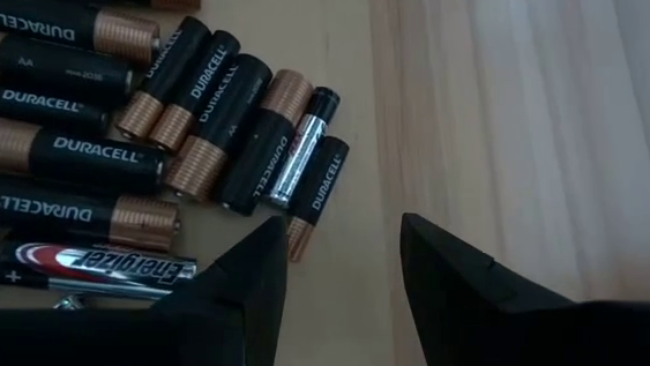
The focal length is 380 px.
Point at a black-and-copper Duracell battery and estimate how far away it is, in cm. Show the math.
Pixel: (9, 9)
Endpoints: (57, 41), (67, 1)
Apparent span = √((67 - 57)² + (41 - 1)²) = 41 px
Actual span ≈ 1.2 cm
Distance = focal length · actual span / apparent span = 380 · 1.2 / 41 = 11.1 cm
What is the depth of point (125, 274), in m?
0.100
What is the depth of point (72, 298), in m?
0.100
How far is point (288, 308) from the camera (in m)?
0.120
